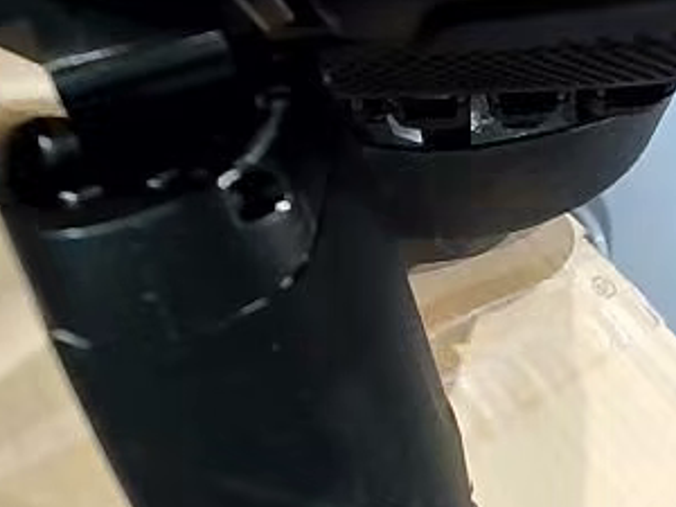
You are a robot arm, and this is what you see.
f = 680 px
1. Tell me which of the surface at x=84, y=262 and the surface at x=559, y=406 is more distant from the lens. Return JSON.
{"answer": "surface at x=559, y=406"}
2. the depth at the surface at x=334, y=174? Give it in mm. Return JSON.
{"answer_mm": 66}
3. Roughly how far is the surface at x=399, y=454 from the surface at x=84, y=262 in the actual scene? Give it in mm. Return JSON.
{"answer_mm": 38}
